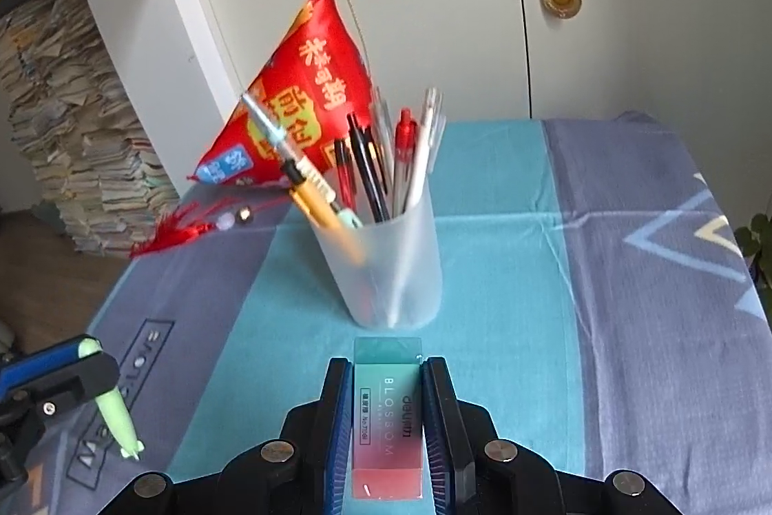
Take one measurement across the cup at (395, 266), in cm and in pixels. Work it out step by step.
Real size ≈ 6.7 cm
Endpoints: (338, 289), (438, 250)
Size in the image = √((438 - 338)² + (289 - 250)²) = 107 px
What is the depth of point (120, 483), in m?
0.225
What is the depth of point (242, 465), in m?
0.074
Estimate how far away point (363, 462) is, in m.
0.110
